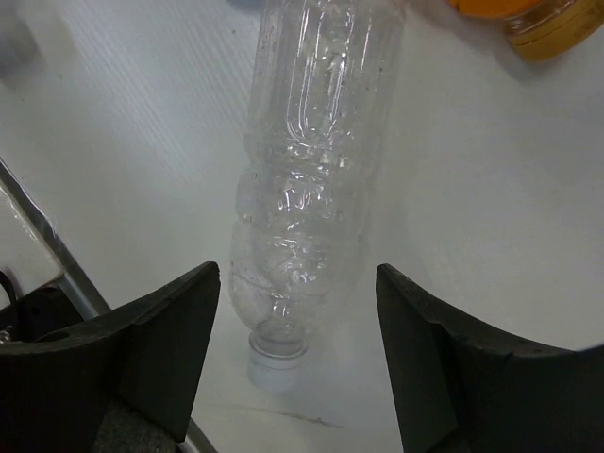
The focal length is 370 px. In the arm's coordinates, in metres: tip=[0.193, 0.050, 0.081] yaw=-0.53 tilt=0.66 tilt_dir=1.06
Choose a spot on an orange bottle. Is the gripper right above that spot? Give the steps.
Orange bottle: pixel (542, 28)
Where the gripper would land: (302, 234)
Error right in the picture ~ 0.107 m
Error up in the picture ~ 0.101 m
Picture right, in the arm's axes = (cos(yaw), sin(yaw)) = (cos(-0.53), sin(-0.53)) = (0.863, -0.506)
Picture up, in the arm's axes = (-sin(yaw), cos(yaw)) = (0.506, 0.863)
Move = error right * picture right + error up * picture up = 0.107 * (0.863, -0.506) + 0.101 * (0.506, 0.863) = (0.143, 0.033) m
New position = tip + move = (0.193, 0.050) + (0.143, 0.033) = (0.336, 0.083) m
Distance to move = sqrt(0.143**2 + 0.033**2) = 0.147 m
Lined up (within 0.02 m)? 0.147 >= 0.02, so no
